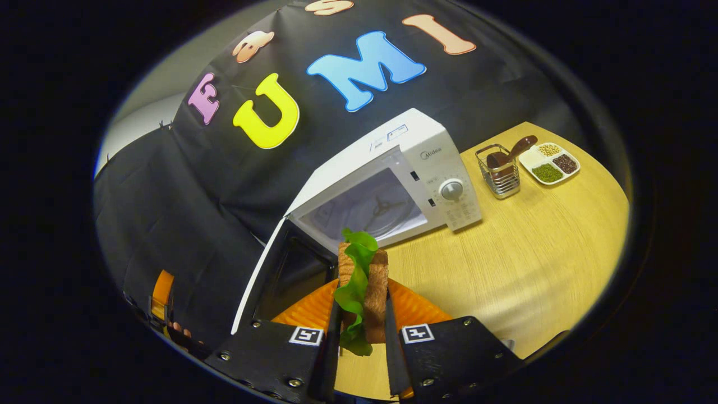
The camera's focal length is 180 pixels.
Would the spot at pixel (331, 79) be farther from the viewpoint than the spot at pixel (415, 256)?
yes
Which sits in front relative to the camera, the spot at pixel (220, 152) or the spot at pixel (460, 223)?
the spot at pixel (460, 223)
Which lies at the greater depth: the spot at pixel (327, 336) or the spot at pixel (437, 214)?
the spot at pixel (437, 214)
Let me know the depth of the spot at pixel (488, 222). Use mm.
approximately 301 millimetres
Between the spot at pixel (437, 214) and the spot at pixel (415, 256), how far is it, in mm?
approximately 112 millimetres
